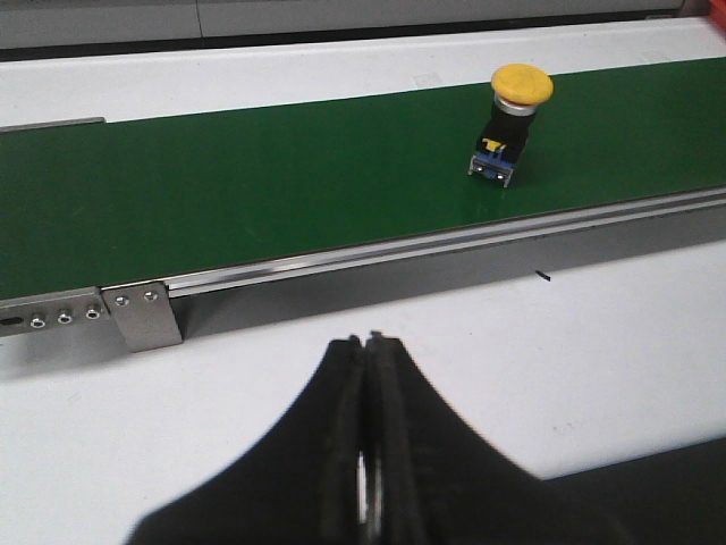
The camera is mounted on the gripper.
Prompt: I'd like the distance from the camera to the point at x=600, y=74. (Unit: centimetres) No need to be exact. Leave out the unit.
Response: 49

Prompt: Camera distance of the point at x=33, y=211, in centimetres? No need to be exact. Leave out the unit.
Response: 35

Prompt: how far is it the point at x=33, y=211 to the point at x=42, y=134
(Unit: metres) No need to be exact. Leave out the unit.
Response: 0.08

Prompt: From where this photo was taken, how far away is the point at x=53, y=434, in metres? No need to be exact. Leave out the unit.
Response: 0.33

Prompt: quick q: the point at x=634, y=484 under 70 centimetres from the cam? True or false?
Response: True

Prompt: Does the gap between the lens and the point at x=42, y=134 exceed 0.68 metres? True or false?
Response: False

